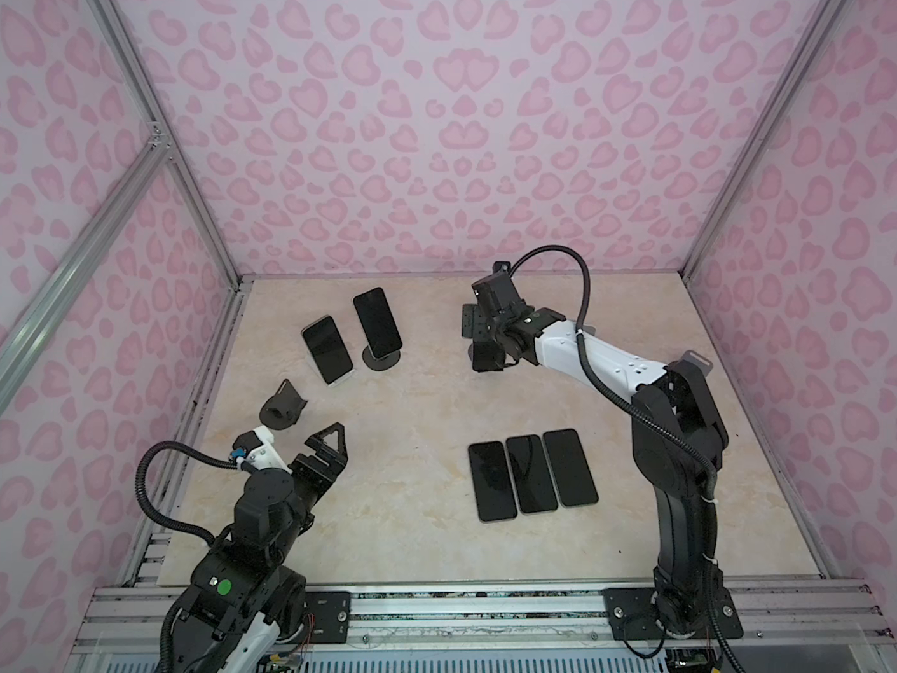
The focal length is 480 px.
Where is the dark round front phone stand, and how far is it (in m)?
(282, 411), 0.922 m
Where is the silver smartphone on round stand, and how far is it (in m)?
(378, 324), 0.987 m
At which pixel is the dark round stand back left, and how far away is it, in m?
(381, 363), 1.049 m
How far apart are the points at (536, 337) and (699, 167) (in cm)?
66.5
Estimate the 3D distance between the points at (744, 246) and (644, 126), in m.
0.369
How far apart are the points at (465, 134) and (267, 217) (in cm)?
50.0
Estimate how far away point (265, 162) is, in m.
1.015
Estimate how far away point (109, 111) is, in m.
0.809
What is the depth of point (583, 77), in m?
0.900
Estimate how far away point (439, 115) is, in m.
0.948
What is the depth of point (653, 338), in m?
1.113
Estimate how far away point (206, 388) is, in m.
1.043
